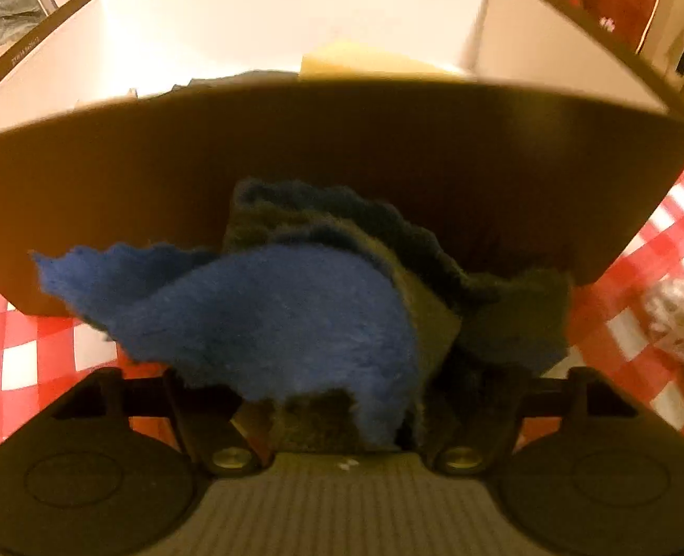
Say the depth of the brown box @ 307,153. Use cm.
Answer: ~10.6 centimetres
Need depth of the yellow sponge @ 360,61 from the camera. Use cm.
Answer: ~22.9 centimetres
Point 248,458 or point 598,30, farther from camera?
Answer: point 598,30
Can you measure the yellow sponge @ 360,61 to the brown box @ 307,153, in cm?
Answer: ~16.3 centimetres
How far into the scene is point 131,437, counting from the camera, in cm?
Answer: ~6.2 centimetres
Compute the depth of point 483,412 in camera coordinates. Use cm.
Answer: ~7.6 centimetres
